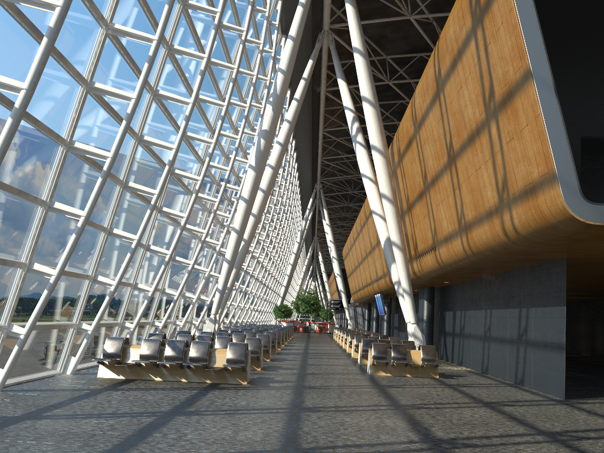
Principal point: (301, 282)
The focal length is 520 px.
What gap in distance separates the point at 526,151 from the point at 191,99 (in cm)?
733

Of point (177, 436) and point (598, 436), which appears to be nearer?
point (177, 436)

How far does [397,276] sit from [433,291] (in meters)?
2.71

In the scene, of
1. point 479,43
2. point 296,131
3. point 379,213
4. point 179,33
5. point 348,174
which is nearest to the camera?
point 479,43

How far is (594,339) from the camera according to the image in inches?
1156

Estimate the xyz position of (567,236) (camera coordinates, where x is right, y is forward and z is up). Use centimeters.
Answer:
(443, 869, 78)

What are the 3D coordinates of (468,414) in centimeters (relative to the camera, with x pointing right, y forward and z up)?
(277, 869, -220)

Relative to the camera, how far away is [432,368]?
567 inches

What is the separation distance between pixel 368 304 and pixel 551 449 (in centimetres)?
3985

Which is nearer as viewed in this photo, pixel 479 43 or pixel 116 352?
pixel 479 43

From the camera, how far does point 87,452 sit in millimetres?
5386

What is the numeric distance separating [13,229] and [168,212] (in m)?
6.20

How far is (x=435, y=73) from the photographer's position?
12.1m

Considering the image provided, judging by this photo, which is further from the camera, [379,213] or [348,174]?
[348,174]

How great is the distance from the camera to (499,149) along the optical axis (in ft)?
30.9

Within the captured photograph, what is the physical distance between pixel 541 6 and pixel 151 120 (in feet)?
29.4

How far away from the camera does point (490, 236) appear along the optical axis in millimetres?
10811

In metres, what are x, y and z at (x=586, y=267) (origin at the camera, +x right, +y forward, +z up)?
(7.00, 12.78, 0.38)

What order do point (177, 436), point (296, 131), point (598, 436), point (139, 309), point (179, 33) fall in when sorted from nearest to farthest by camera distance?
point (177, 436), point (598, 436), point (179, 33), point (139, 309), point (296, 131)

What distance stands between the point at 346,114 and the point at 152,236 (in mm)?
11476

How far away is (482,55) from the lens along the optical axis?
30.6ft

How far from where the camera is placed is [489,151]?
32.6 feet

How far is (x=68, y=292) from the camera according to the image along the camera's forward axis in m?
10.9
